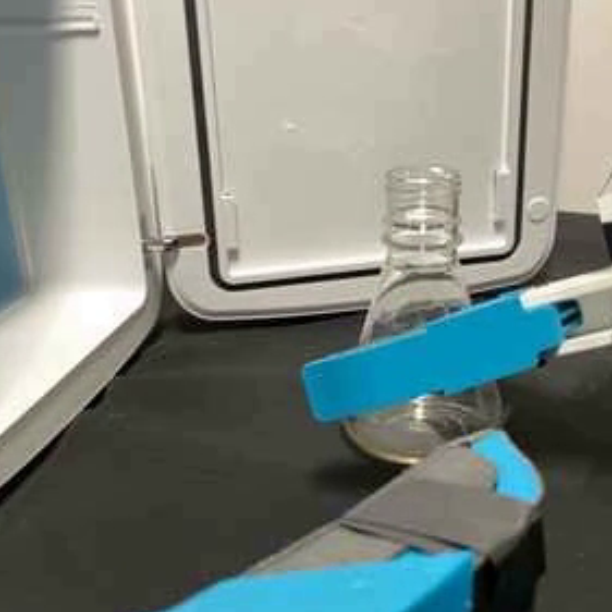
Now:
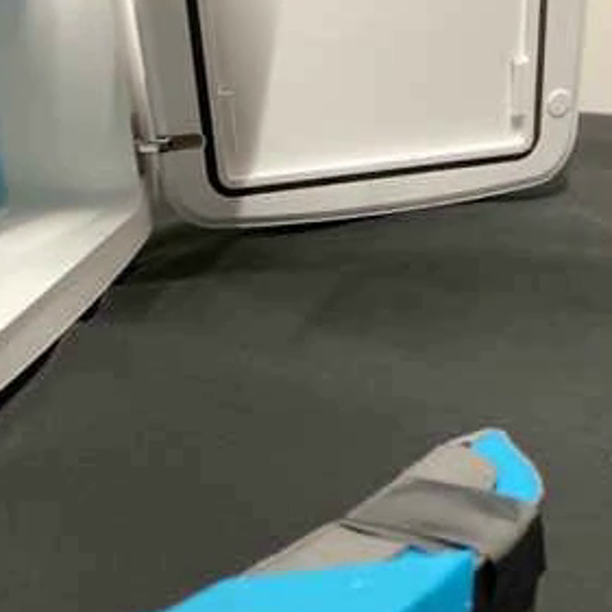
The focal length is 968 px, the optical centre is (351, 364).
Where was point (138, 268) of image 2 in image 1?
[139, 361]
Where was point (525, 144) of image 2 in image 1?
[507, 246]
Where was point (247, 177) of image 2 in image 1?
[246, 273]
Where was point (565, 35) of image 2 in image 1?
[543, 148]
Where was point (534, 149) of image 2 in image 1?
[515, 250]
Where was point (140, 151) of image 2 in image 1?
[147, 249]
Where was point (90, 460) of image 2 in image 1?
[94, 544]
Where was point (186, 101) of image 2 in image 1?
[191, 202]
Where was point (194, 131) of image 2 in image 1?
[198, 231]
